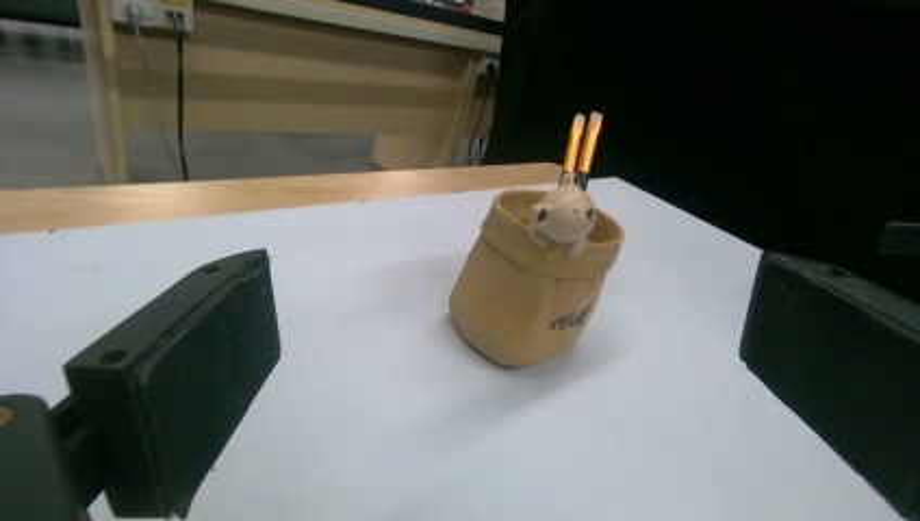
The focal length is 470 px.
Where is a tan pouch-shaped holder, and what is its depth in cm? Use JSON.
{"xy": [537, 285], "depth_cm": 23.1}
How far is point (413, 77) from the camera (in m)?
1.71
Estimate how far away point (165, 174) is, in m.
1.70
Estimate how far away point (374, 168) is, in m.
2.27
